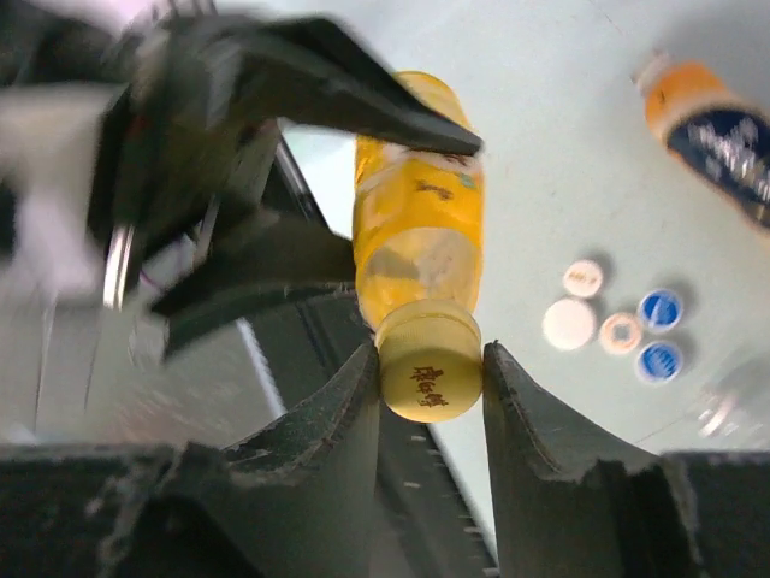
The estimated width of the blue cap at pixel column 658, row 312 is 3 cm.
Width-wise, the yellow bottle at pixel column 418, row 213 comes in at 4 cm.
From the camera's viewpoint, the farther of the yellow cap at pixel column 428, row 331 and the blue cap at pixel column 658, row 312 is the blue cap.
